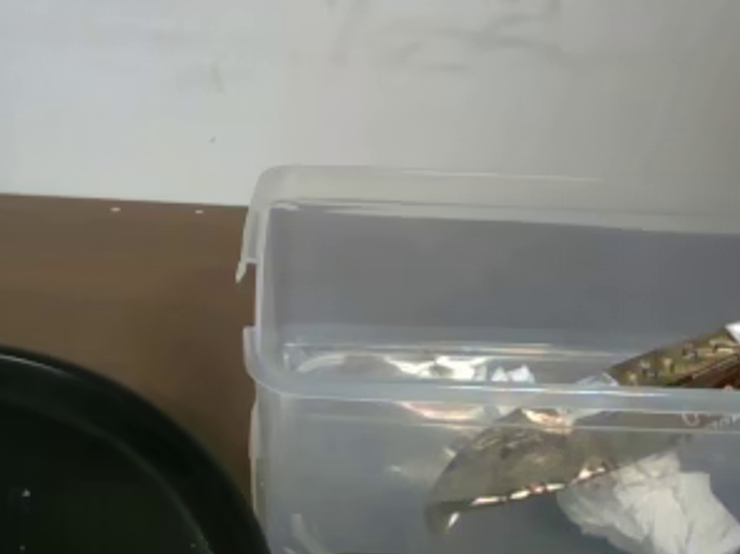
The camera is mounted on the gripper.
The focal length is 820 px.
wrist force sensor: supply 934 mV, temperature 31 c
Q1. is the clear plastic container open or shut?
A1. open, no lid on

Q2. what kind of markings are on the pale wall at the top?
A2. faint dark smudges

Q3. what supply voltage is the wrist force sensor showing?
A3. it's showing 934 mV.

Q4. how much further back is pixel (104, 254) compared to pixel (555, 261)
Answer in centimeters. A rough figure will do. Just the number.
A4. 9

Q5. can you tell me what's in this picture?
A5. a clear plastic tub holding a shiny wrapper and some crumpled white material sits next to a dark rounded object, with a brown surface and a pale wall behind.

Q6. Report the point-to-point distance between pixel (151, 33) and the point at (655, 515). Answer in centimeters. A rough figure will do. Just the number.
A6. 45

